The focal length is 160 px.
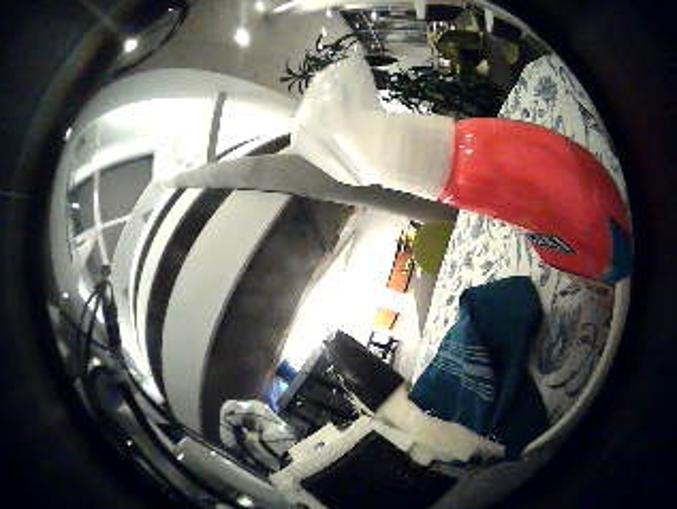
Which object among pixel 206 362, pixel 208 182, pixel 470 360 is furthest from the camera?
pixel 208 182

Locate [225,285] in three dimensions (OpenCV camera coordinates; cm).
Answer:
(-132.5, 36.9, 165.9)

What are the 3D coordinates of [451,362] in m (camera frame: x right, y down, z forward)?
(0.223, 0.215, 0.242)

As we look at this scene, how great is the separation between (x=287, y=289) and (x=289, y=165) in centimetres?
194.7

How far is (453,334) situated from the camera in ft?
0.839

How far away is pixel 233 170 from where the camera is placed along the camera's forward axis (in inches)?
88.10

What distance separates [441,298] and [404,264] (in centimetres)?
535.3

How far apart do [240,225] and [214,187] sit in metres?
1.688

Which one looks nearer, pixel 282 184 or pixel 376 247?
pixel 282 184

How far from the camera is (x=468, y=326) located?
0.644 feet

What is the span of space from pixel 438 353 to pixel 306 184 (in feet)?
6.610

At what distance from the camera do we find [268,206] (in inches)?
81.85

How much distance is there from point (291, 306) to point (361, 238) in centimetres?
392.5

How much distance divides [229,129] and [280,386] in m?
7.211

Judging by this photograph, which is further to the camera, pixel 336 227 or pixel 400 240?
pixel 400 240

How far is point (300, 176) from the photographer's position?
73.55 inches

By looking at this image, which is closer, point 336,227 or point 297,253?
point 297,253

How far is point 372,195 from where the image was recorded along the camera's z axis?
1622 mm

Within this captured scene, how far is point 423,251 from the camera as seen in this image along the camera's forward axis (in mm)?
1249

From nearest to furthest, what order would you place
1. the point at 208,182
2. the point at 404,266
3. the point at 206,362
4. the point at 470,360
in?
the point at 470,360, the point at 206,362, the point at 208,182, the point at 404,266

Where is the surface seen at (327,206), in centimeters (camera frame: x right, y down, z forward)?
(-18.9, -84.9, 280.8)

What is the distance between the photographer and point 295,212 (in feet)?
7.439

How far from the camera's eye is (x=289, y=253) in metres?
2.444
